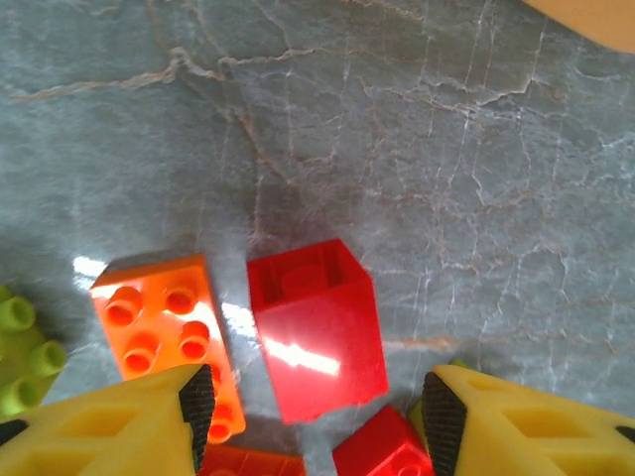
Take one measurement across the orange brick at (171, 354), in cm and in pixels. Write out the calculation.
Physical span: about 3.1 cm
Edge pixels: (119, 368), (225, 340)
Span in the image = sqrt((225 - 119)^2 + (368 - 340)^2) = 110 px
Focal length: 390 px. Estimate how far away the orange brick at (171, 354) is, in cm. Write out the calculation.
Depth = focal length * physical span / span in the image = 390 * 3.1 / 110 = 11.0 cm
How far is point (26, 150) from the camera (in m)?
0.101
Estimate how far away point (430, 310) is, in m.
0.144
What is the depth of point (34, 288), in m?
0.113
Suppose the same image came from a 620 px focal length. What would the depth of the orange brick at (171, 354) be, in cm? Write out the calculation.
Depth = focal length * physical span / span in the image = 620 * 3.1 / 110 = 17.5 cm
